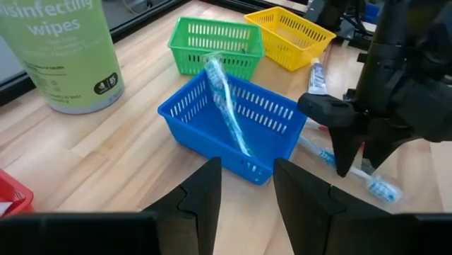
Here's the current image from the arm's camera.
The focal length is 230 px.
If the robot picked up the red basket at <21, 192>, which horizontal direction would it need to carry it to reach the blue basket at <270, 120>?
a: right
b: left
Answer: a: right
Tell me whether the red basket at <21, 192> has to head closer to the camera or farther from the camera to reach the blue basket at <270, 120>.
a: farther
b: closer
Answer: a: farther
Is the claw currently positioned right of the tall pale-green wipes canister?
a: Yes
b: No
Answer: a: Yes
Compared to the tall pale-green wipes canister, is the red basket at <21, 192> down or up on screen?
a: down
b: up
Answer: a: down
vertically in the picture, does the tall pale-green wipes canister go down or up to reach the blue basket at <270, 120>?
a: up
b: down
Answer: b: down
